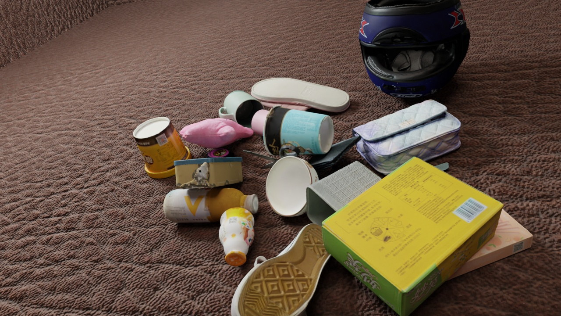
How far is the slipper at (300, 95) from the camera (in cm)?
108.4
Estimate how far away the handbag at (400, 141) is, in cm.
82.9
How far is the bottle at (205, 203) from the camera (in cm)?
79.6
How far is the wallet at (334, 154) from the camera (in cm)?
83.6
